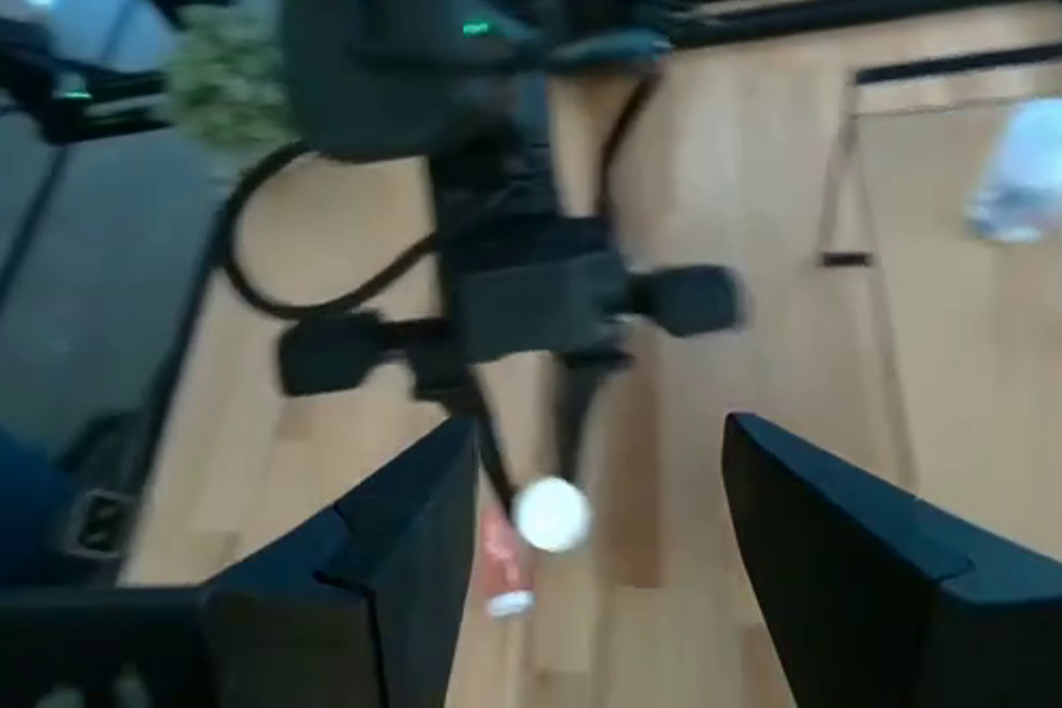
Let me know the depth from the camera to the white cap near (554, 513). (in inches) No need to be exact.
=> around 10 in
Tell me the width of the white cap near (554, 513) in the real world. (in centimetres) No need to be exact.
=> around 3 cm
